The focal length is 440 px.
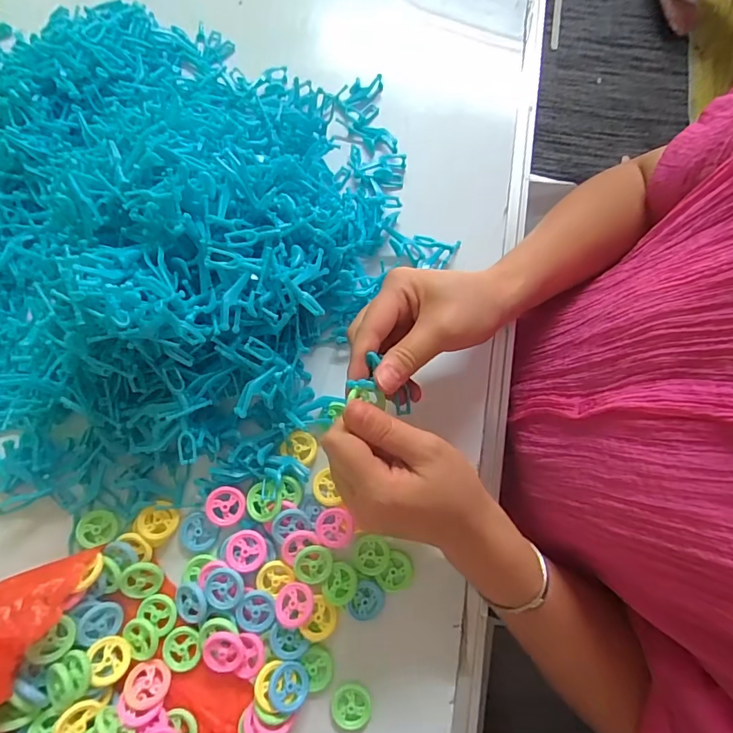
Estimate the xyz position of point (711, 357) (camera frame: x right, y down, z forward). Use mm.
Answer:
(192, -5, 244)

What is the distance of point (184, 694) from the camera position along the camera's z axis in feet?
1.095

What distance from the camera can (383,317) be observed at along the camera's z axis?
0.285m

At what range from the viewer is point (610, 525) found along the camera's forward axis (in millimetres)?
270

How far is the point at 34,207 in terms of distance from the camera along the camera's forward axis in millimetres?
396

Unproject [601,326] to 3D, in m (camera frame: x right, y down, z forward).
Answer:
(0.167, -0.028, 0.312)

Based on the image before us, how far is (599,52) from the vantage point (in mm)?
1052

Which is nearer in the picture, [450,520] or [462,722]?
[450,520]

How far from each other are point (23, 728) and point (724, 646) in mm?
427

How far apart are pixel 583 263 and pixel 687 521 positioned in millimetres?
219

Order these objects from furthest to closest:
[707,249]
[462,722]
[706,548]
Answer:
1. [462,722]
2. [707,249]
3. [706,548]

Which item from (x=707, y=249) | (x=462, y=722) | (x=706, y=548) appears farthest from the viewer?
(x=462, y=722)

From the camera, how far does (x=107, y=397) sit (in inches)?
13.18

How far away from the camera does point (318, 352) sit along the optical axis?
15.39 inches

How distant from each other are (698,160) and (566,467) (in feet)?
0.819

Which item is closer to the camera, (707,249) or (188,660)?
(707,249)

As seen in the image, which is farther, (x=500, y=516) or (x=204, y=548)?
(x=204, y=548)

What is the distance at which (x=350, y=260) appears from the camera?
386mm

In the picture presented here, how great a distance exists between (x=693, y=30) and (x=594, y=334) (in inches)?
48.94

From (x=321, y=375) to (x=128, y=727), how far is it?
279 millimetres

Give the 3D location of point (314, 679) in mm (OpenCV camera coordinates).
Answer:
(-38, 229, 331)

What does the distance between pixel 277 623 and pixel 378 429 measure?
0.608 ft

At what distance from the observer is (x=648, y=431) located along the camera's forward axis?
0.260 m
